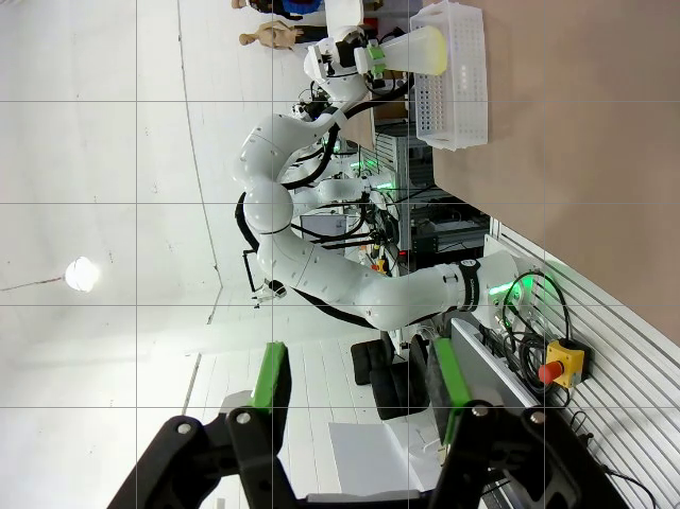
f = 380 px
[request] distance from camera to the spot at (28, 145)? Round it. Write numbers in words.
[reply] Three hundred twenty centimetres
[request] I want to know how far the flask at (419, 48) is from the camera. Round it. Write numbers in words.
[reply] Sixty-five centimetres
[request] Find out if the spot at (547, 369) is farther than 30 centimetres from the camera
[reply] Yes
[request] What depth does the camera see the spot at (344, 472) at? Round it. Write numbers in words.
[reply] One hundred ten centimetres
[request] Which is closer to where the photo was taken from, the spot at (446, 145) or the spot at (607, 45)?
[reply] The spot at (607, 45)
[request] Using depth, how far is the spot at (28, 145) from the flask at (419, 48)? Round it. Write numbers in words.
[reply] Four hundred sixty-one centimetres
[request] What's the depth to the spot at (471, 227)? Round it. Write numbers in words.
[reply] Two hundred twenty-five centimetres
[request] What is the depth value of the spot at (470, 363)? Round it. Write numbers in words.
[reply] One hundred eight centimetres
